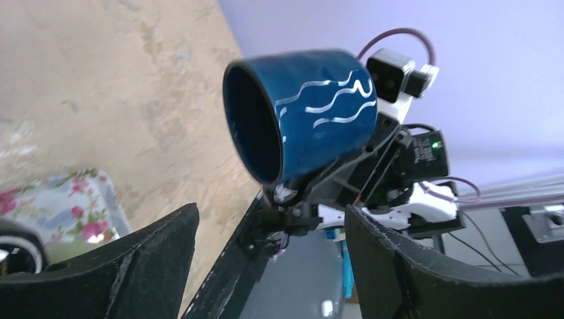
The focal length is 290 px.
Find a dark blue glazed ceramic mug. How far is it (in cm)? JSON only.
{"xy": [300, 94], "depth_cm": 16.9}
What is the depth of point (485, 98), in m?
0.660
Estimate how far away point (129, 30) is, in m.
0.458
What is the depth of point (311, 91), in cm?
17.2
